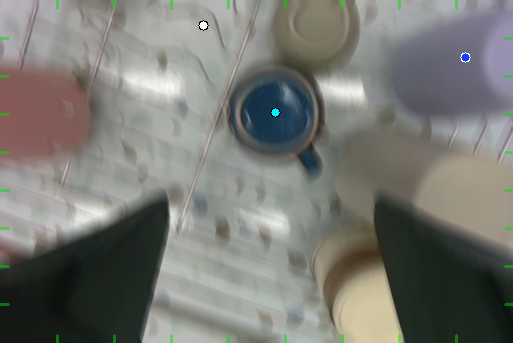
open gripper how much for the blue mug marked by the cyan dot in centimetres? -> 5.9 cm
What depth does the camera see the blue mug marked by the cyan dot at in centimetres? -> 21.4 cm
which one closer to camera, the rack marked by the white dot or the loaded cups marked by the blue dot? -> the loaded cups
